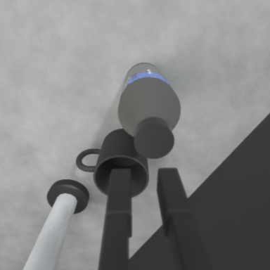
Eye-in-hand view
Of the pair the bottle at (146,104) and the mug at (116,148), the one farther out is the mug.
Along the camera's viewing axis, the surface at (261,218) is 156.5 cm out.
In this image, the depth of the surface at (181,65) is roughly 30.8 cm.
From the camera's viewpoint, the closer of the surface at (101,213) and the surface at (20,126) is the surface at (20,126).
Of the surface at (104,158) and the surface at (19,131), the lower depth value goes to the surface at (104,158).
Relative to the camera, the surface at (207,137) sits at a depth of 36.8 cm.
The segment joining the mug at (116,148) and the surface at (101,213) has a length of 24.5 cm.
